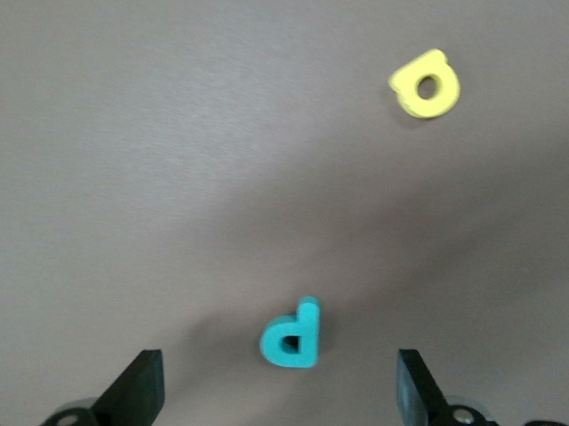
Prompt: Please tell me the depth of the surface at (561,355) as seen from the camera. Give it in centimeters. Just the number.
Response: 18.4

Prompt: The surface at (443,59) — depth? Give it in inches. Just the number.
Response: 6.4

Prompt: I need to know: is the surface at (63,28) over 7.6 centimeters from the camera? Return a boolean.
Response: True

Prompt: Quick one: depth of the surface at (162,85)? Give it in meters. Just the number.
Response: 0.175

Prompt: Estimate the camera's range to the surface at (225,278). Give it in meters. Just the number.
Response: 0.185

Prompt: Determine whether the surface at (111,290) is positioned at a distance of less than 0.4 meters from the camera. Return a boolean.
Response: True

